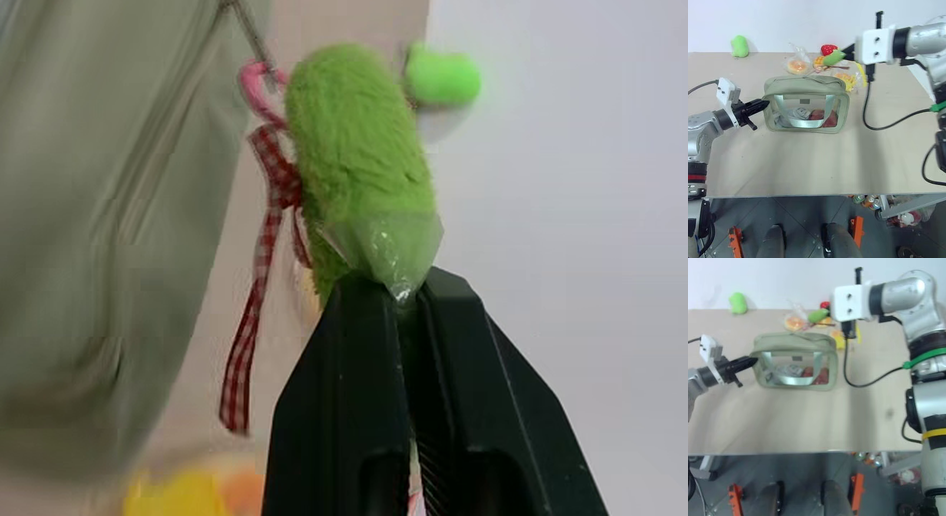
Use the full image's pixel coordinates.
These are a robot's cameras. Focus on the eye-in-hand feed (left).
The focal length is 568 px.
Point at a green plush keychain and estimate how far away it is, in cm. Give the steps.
Pixel: (358, 171)
Opposite edges: (303, 184), (427, 159)
Size in pixels = √((427 − 303)² + (184 − 159)²) = 126 px
Actual size ≈ 2.3 cm
Distance = focal length × actual size / size in pixels = 568 × 2.3 / 126 = 10.4 cm
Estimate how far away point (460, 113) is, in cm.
67.7
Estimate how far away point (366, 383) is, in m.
0.065
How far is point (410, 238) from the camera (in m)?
0.088
